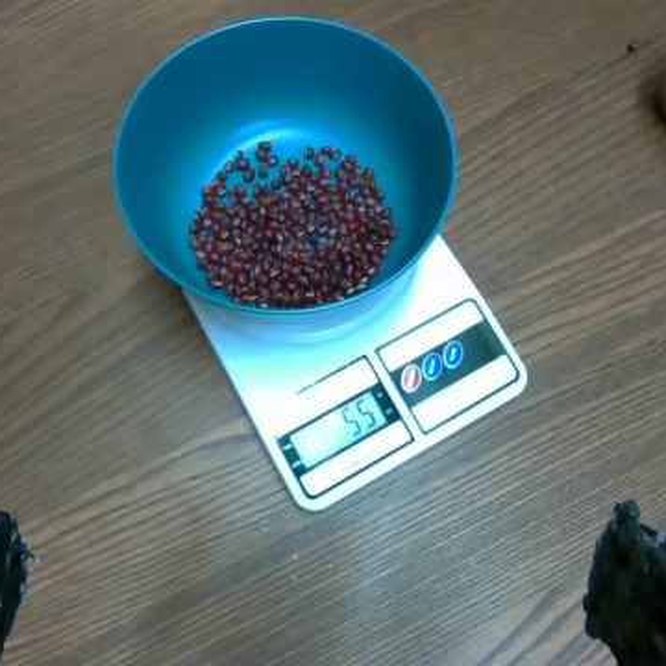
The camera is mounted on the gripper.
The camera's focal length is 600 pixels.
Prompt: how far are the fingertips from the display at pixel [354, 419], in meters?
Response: 0.242 m

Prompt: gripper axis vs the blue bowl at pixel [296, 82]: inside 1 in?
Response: Nope

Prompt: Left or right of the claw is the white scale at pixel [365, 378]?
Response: Right

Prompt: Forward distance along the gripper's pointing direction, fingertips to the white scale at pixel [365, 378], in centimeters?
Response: 22.5 cm

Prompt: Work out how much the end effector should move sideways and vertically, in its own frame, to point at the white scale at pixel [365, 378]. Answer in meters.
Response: Right: 0.028 m / down: 0.100 m

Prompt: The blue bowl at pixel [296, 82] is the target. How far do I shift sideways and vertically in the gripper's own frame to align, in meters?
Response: Left: 0.012 m / up: 0.050 m

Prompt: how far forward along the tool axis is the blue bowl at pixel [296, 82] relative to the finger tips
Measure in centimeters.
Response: 30.1 cm

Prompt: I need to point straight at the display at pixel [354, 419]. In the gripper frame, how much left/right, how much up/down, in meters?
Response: Right: 0.021 m / down: 0.118 m

